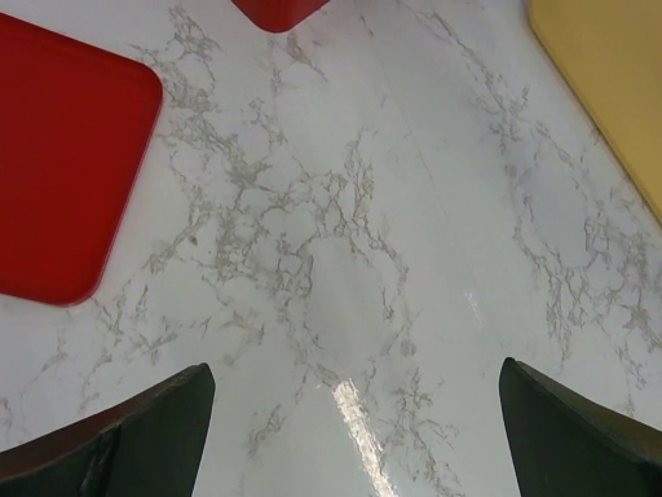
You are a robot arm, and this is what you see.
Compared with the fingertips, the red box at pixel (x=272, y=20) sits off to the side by 6.6cm to the left.
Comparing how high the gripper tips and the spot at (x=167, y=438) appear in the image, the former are higher.
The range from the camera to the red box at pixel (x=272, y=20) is 39.7cm.
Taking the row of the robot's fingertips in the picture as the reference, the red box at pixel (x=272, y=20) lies above it.
